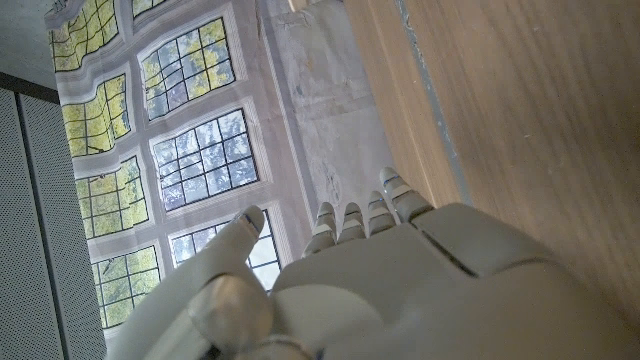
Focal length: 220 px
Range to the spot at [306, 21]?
53.3 centimetres

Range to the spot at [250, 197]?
52.4 centimetres

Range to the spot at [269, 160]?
52.0 centimetres

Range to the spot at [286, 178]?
51.2 centimetres

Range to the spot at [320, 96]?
51.6 centimetres

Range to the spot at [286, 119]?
52.1 centimetres

